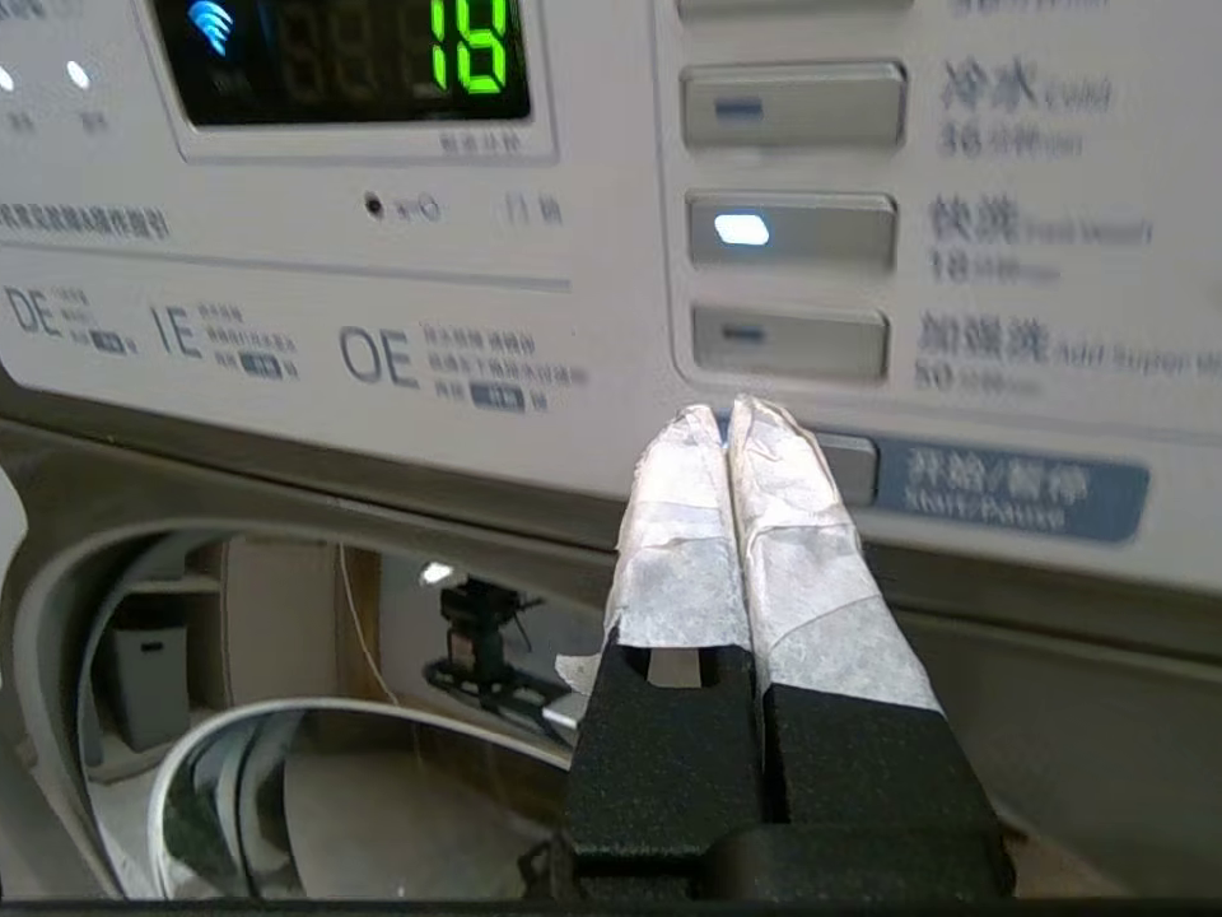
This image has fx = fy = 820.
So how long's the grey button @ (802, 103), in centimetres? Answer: approximately 3.0 centimeters
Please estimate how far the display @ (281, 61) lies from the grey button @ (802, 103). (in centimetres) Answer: approximately 9.2 centimeters
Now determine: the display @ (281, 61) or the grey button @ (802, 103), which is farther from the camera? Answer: the display
